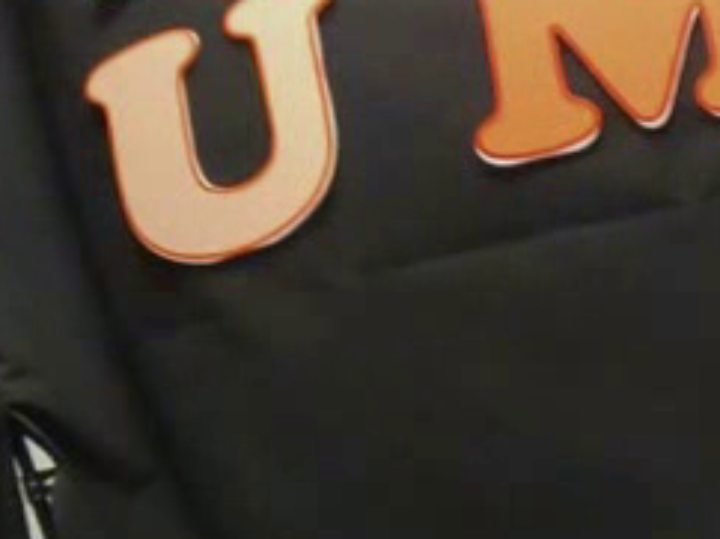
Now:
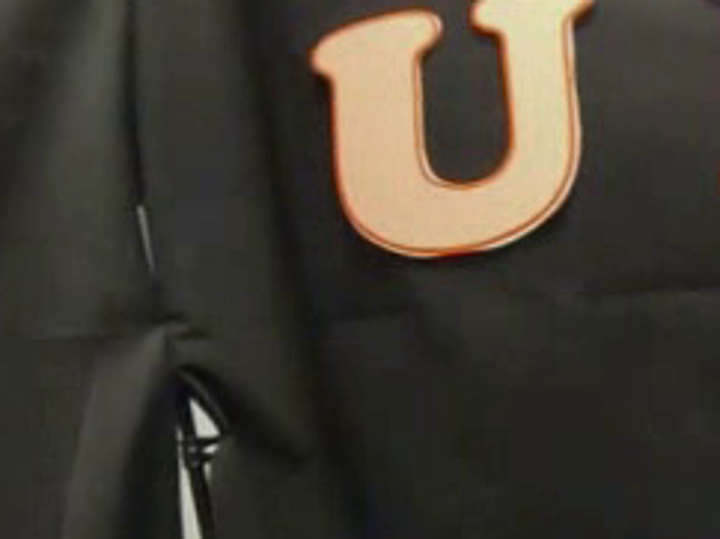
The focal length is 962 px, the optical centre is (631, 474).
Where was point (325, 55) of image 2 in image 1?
[97, 84]
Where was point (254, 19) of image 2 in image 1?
[34, 60]
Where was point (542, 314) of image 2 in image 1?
[331, 298]
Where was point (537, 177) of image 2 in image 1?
[301, 167]
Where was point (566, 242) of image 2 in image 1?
[338, 226]
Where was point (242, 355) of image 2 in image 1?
[66, 386]
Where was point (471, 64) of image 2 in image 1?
[228, 70]
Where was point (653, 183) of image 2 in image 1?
[409, 155]
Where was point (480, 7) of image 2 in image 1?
[231, 15]
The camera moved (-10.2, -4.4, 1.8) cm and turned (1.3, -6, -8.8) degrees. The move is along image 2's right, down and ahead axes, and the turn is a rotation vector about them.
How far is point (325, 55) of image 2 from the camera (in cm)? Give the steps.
Same point in image 1: (97, 84)
Lens distortion: too large to triangulate
Depth by eye ≈ 110.1 cm
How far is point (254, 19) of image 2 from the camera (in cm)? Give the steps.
Same point in image 1: (34, 60)
Lens distortion: too large to triangulate
Depth by eye ≈ 114.3 cm
